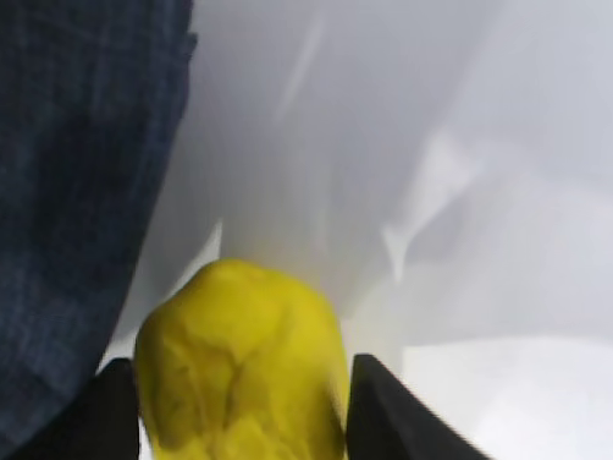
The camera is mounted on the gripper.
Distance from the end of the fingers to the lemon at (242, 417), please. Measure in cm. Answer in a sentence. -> The gap between the jaw tips and the lemon at (242, 417) is about 0.6 centimeters.
